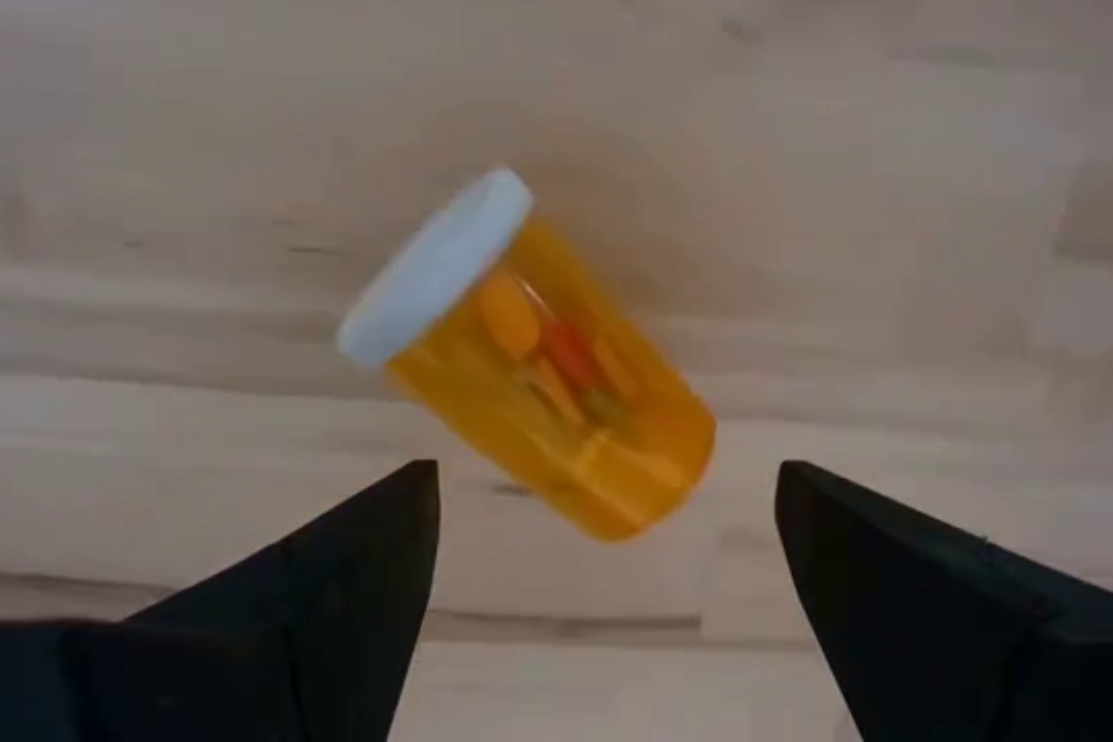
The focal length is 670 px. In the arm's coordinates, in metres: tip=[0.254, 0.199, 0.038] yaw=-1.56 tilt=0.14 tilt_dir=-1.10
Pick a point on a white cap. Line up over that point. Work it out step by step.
White cap: pixel (458, 244)
Spot straight below the gripper: (603, 461)
Gap right in the image: about -0.025 m
Gap up in the image: about 0.040 m
Image right, in the arm's axes = (cos(yaw), sin(yaw)) = (cos(-1.56), sin(-1.56)) = (0.011, -1.000)
Image up, in the arm's axes = (-sin(yaw), cos(yaw)) = (1.000, 0.011)
Move = gap right * image right + gap up * image up = -0.025 * (0.011, -1.000) + 0.040 * (1.000, 0.011) = (0.040, 0.025) m
Target = tip + move = (0.254, 0.199) + (0.040, 0.025) = (0.294, 0.224) m
Length of the move = sqrt(0.040^2 + 0.025^2) = 0.047 m
Lined up to begin with (within 0.02 m)? 0.047 >= 0.02, so no
